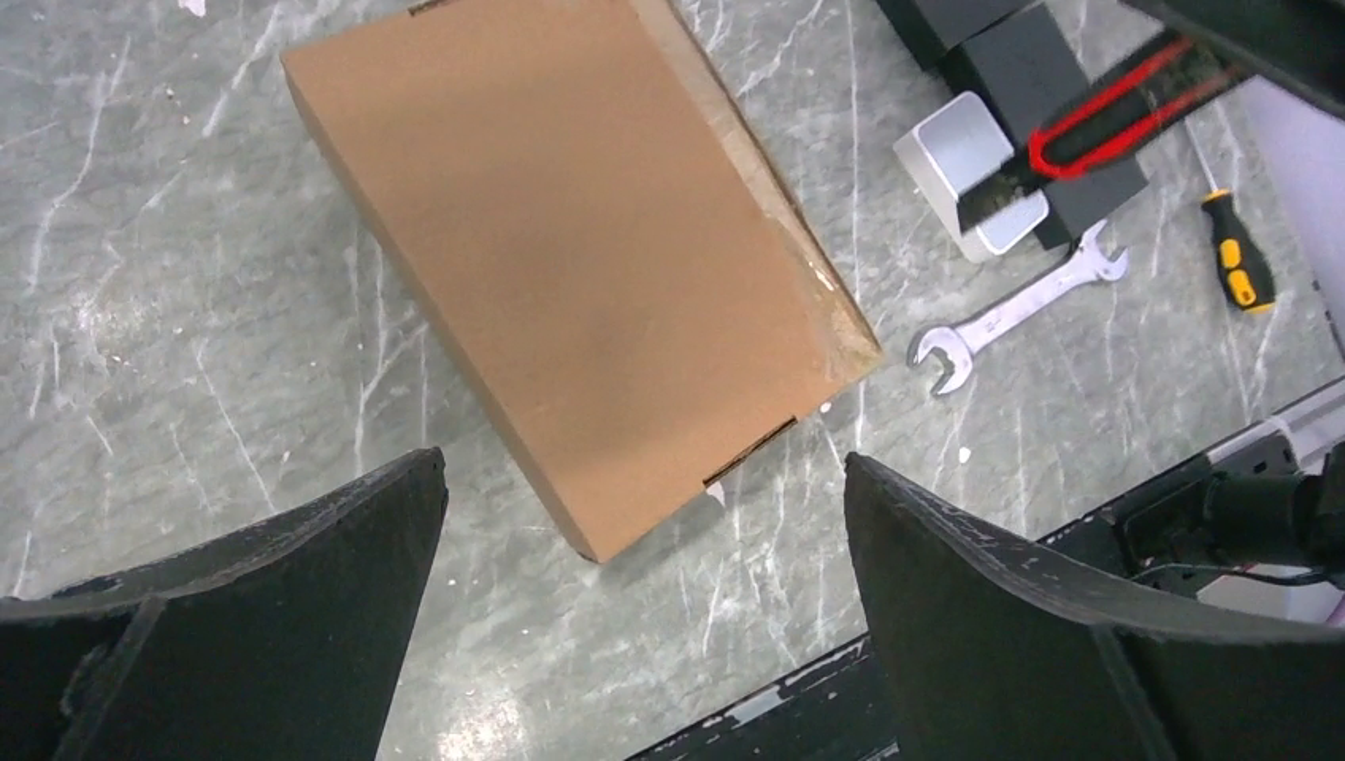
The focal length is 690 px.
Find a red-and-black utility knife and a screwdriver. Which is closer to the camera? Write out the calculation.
Red-and-black utility knife: pixel (1174, 75), depth ≈ 24.4 cm
Screwdriver: pixel (1239, 260), depth ≈ 54.0 cm
Compare the depths: 24.4 < 54.0
Closer: red-and-black utility knife
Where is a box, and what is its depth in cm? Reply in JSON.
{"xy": [525, 122], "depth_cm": 31.9}
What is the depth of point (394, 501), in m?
0.120
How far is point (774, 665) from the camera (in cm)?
38.5
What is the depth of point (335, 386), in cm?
33.4
